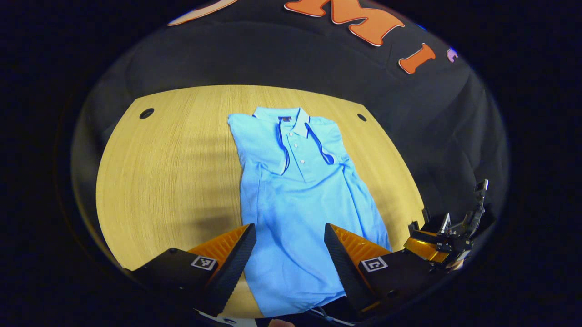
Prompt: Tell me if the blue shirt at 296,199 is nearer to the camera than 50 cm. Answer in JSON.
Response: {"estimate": true}

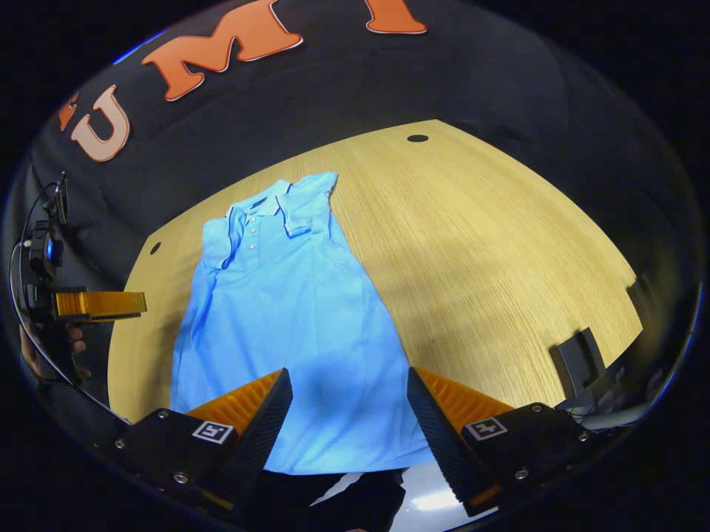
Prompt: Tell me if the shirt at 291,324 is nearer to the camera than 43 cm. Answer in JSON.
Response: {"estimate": true}

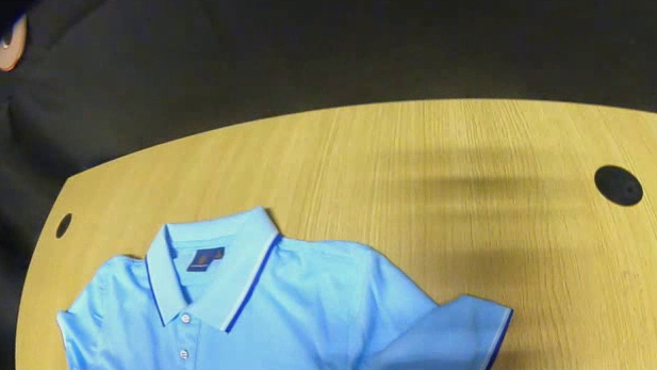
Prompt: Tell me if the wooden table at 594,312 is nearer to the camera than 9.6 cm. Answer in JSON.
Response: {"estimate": false}

